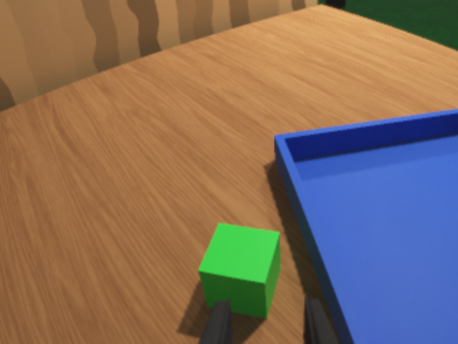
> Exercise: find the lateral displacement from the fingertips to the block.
Left by 13 mm.
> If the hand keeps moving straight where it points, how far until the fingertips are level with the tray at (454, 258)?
Approximately 143 mm.
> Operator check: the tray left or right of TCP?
Right.
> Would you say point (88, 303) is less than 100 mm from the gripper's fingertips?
No.
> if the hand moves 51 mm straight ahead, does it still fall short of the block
Yes.
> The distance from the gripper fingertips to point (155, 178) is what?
Approximately 261 mm.
